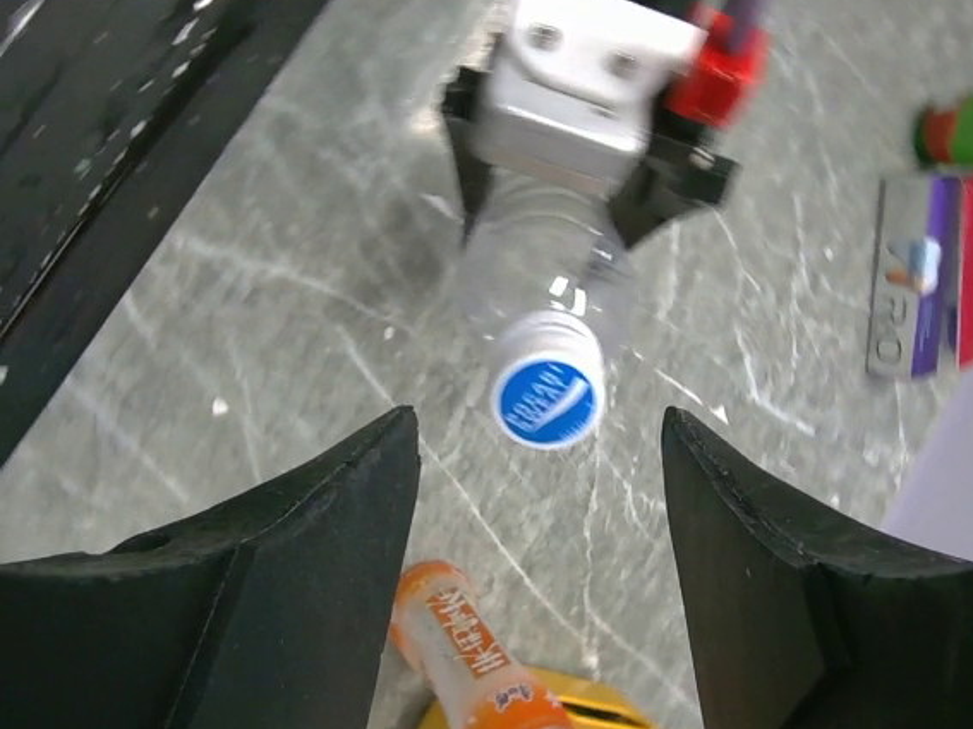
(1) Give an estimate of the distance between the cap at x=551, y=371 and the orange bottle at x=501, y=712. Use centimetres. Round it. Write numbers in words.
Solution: Twenty-four centimetres.
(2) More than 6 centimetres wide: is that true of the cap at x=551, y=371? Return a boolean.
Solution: False
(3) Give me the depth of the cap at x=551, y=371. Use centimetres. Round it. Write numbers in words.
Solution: Seventeen centimetres.
